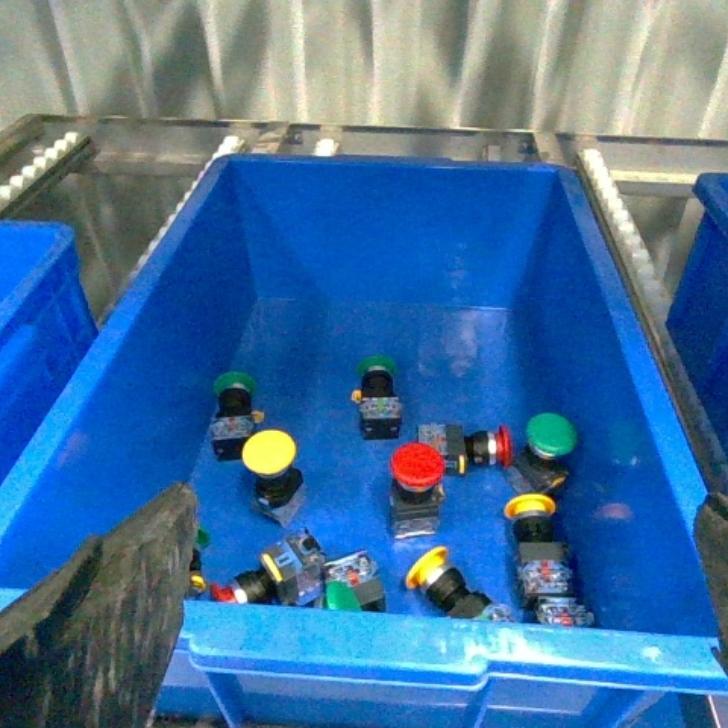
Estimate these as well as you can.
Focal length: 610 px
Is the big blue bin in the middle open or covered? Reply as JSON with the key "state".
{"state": "open"}

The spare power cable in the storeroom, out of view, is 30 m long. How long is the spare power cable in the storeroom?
30 m

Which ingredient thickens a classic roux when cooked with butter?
Flour

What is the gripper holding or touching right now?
The gripper doesn't appear to be holding anything.

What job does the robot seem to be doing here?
Picking parts from a bin

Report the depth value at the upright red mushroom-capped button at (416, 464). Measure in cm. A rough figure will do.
44 cm.

